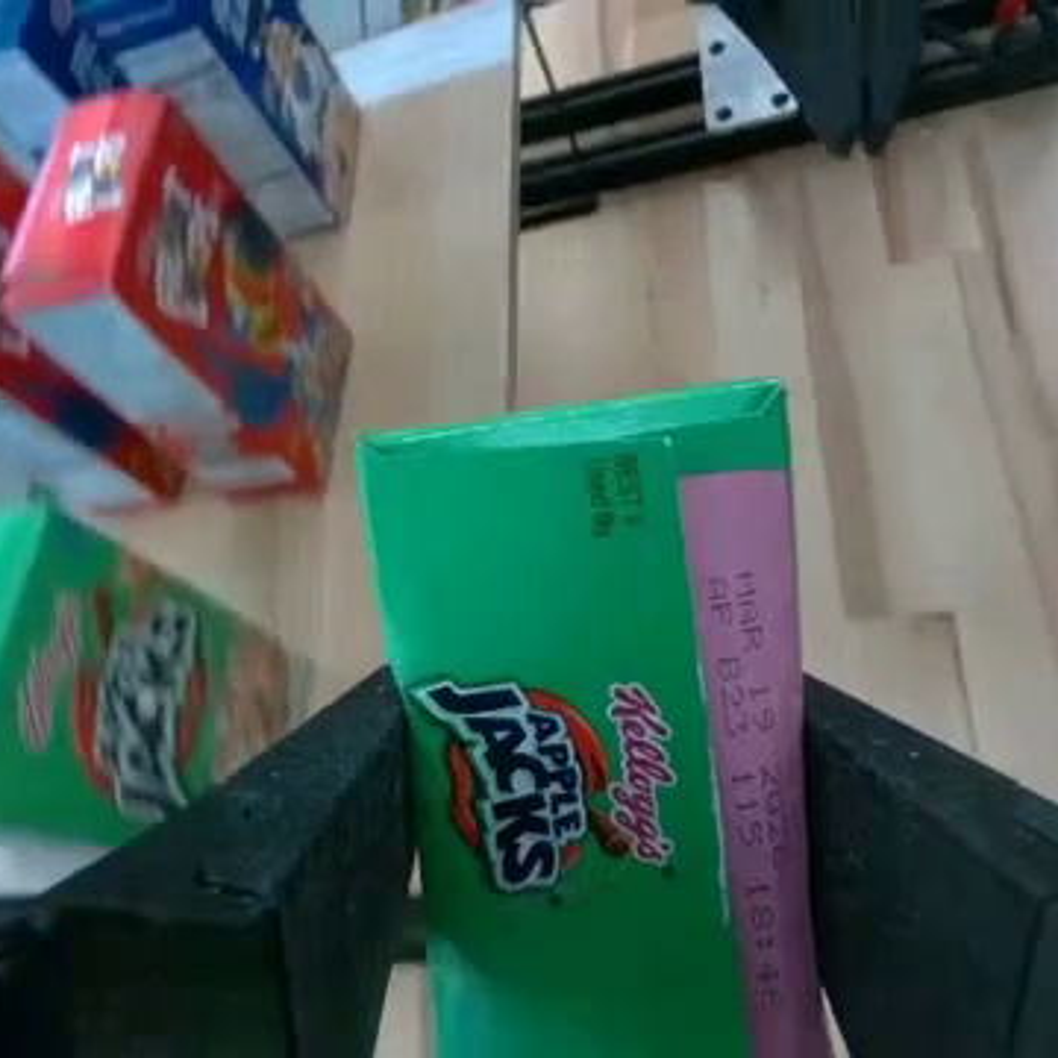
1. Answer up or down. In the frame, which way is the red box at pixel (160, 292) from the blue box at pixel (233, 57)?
Down
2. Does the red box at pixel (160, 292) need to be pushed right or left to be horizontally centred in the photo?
Right
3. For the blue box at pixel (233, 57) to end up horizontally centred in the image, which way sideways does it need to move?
Right
